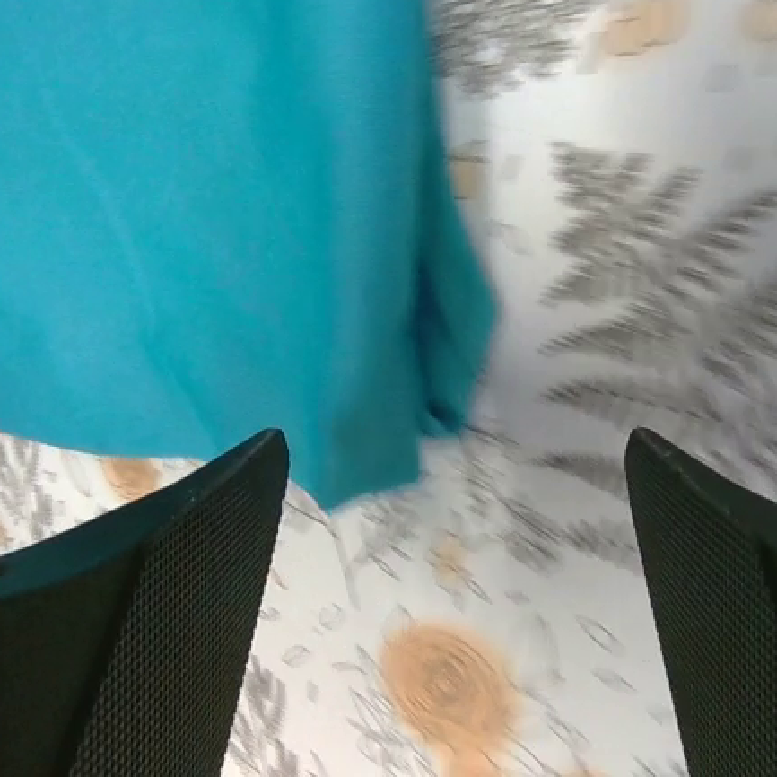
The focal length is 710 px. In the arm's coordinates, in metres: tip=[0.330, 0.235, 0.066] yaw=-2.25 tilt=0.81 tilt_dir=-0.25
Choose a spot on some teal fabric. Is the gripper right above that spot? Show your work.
Teal fabric: pixel (171, 130)
Where the gripper would land: (523, 402)
Offset right in the image ≈ -0.099 m
Offset up in the image ≈ 0.073 m
Image right, in the arm's axes = (cos(yaw), sin(yaw)) = (cos(-2.25), sin(-2.25)) = (-0.628, -0.778)
Image up, in the arm's axes = (-sin(yaw), cos(yaw)) = (0.778, -0.628)
Move = offset right · image right + offset up · image up = -0.099 · (-0.628, -0.778) + 0.073 · (0.778, -0.628) = (0.119, 0.031) m
Goal = tip + move = (0.330, 0.235) + (0.119, 0.031) = (0.449, 0.266) m
Distance to move = √(0.119² + 0.031²) = 0.123 m
Lined up (within 0.02 m)? 0.123 ≥ 0.02, so no
